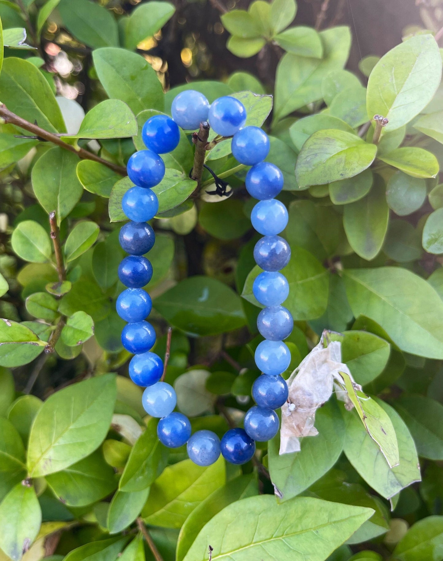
spatial distance the light blue bead at (189, 109) to the blue beaded bracelet at (262, 286) (millimeters) ... 40
the blue beaded bracelet camera range (millimeters) ... 124
the light blue bead at (189, 109) observed depth (millimeters) ... 112
